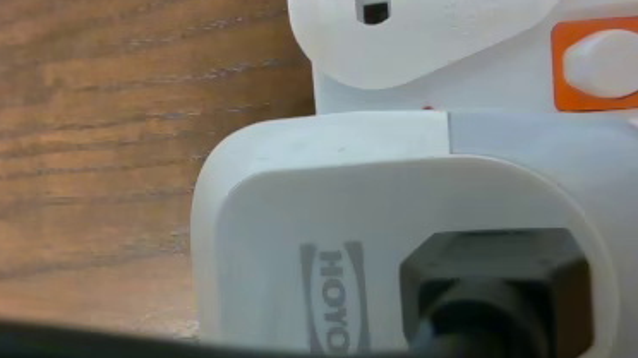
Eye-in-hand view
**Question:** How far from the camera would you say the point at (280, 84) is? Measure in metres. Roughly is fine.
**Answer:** Its depth is about 0.13 m.

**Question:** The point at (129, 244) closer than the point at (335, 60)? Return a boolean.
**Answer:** false

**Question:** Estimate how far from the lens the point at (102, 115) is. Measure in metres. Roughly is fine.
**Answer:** About 0.15 m.

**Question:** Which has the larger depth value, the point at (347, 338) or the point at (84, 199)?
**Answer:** The point at (84, 199) is deeper.

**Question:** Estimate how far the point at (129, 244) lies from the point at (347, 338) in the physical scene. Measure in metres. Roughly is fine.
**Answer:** Roughly 0.09 m.

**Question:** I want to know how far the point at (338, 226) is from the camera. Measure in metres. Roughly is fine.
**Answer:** Maybe 0.07 m.

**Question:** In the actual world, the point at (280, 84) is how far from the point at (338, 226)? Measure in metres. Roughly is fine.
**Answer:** It comes to 0.07 m.

